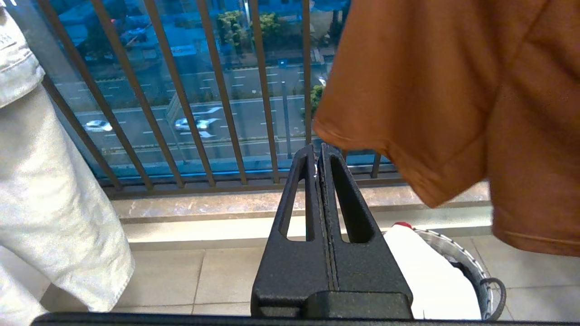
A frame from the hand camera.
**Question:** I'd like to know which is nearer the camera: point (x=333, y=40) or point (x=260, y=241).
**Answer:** point (x=333, y=40)

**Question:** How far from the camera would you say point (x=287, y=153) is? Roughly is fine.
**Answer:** 44in or so.

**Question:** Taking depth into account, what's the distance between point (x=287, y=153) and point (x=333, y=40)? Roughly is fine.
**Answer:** About 18in apart.

